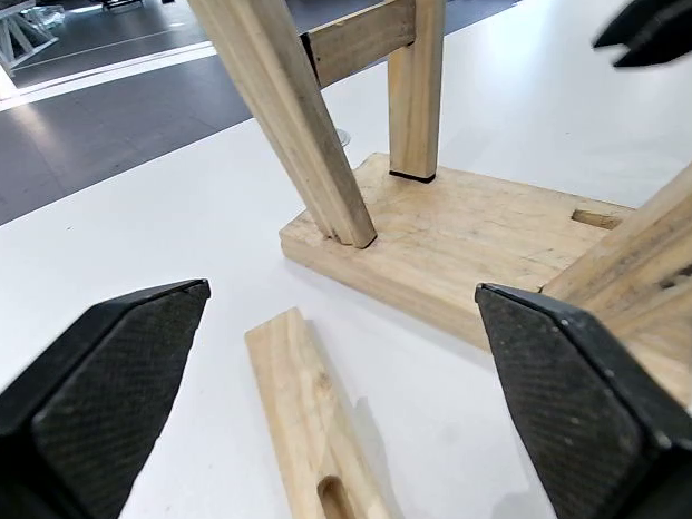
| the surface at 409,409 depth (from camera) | 178 mm |
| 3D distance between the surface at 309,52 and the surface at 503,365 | 169 mm |
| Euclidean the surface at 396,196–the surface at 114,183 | 346 mm |
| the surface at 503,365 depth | 85 mm |
